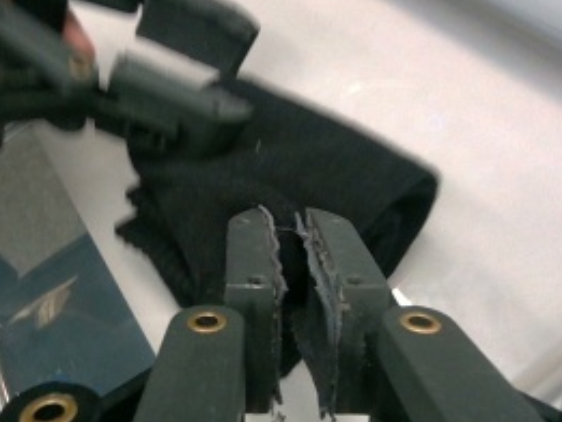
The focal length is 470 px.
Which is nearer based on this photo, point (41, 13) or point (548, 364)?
point (548, 364)

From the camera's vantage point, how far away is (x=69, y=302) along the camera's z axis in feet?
0.54

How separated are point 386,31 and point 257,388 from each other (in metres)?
0.17

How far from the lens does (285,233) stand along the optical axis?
0.10m

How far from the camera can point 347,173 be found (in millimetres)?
111

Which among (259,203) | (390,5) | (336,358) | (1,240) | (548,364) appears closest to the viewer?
(336,358)

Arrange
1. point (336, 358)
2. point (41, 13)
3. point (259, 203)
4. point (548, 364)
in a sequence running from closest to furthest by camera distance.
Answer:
point (336, 358) < point (259, 203) < point (548, 364) < point (41, 13)

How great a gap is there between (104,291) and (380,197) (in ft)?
0.35

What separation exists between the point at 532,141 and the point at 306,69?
0.09m

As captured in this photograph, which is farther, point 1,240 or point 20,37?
point 1,240

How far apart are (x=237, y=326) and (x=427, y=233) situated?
106 mm

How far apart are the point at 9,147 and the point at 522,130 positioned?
0.21 m

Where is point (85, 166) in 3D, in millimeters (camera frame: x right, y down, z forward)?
(-84, -19, 195)

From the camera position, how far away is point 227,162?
116 mm

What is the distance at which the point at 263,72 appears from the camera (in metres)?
0.21

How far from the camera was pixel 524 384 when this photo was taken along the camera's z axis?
131 mm

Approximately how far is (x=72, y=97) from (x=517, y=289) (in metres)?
0.14

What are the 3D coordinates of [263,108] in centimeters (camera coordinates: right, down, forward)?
(-0.5, -2.7, 12.4)

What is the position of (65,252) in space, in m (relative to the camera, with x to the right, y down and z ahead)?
(-0.084, 0.016, 0.175)

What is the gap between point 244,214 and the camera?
0.337 ft

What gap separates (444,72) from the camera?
0.621ft

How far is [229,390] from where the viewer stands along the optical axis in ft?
0.18
